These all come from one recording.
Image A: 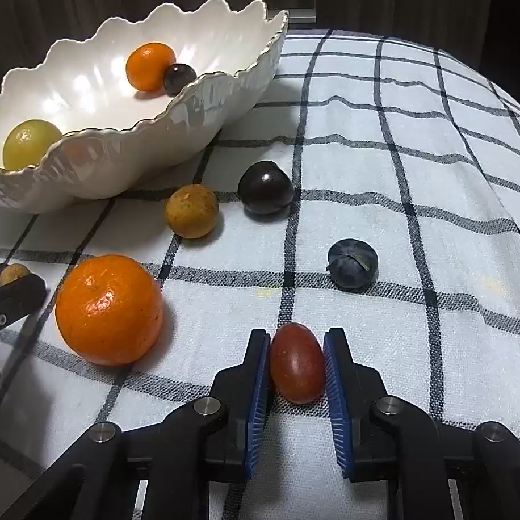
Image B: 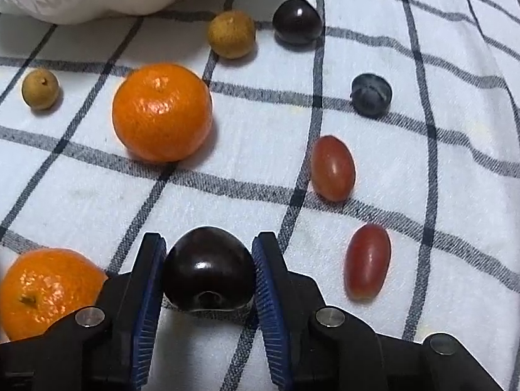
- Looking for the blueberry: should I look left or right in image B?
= right
